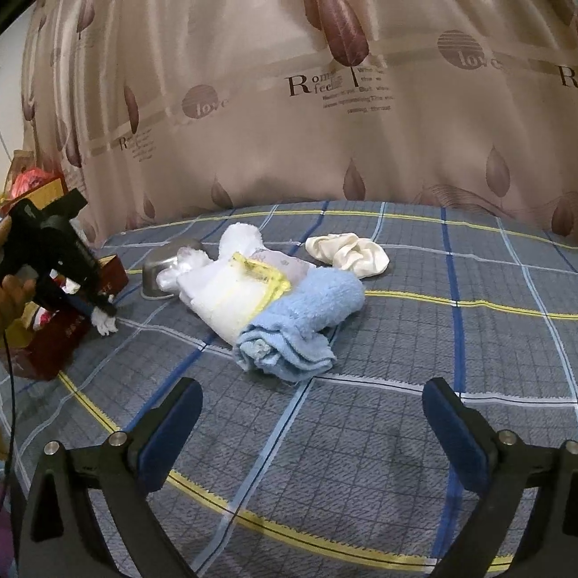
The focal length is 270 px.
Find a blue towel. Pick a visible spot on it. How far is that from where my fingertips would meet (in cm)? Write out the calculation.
Where the fingertips would meet: at (314, 377), depth ≈ 12.9 cm
Blue towel: at (282, 342), depth ≈ 16.2 cm
Forward = object depth − fingertip depth = 16.2 − 12.9 = 3.3 cm
Right of the fingertips ≈ -1.8 cm
Down from the fingertips ≈ -1.3 cm
Straight-line distance = √(forward² + right² + down²) = √(3.3² + (-1.8)² + (-1.3)²) = 4.0 cm
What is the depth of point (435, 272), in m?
0.28
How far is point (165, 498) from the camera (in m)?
0.11
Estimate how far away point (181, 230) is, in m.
0.55
